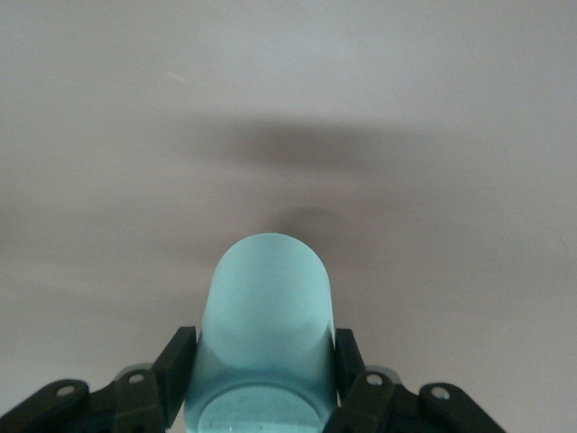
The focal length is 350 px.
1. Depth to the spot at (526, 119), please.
Approximately 251 mm.
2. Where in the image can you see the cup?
(266, 324)
